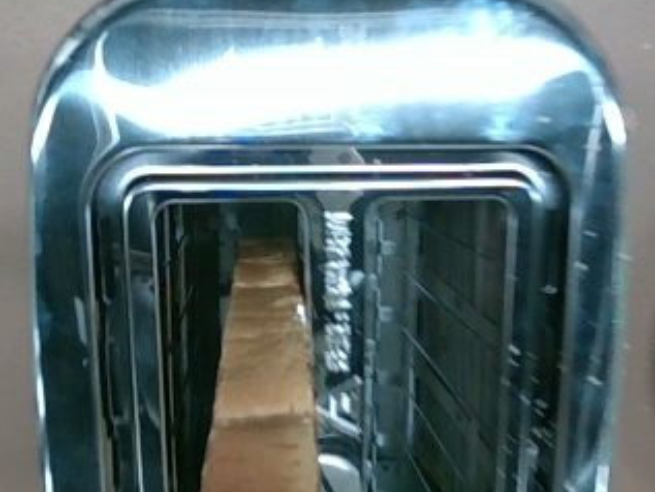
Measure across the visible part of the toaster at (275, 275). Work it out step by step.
True size: about 14.8 cm
Edges: (33, 271), (622, 281)
Size in pixels = sqrt((622 - 33)^2 + (281 - 271)^2) = 589 px
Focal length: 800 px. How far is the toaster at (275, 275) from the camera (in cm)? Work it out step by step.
Distance = focal length * true size / size in pixels = 800 * 14.8 / 589 = 20.1 cm
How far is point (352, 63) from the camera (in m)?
0.19
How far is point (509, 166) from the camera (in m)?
0.20
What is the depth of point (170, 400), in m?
0.20
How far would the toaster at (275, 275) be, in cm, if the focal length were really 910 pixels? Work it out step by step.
Distance = focal length * true size / size in pixels = 910 * 14.8 / 589 = 22.9 cm
